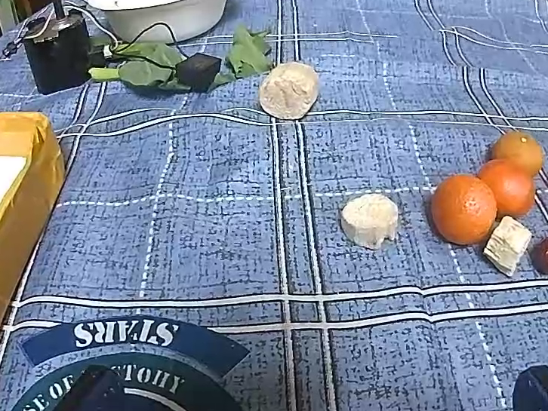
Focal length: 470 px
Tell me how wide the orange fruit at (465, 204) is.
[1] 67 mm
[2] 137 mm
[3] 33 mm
3

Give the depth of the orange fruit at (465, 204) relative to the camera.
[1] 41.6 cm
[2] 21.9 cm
2

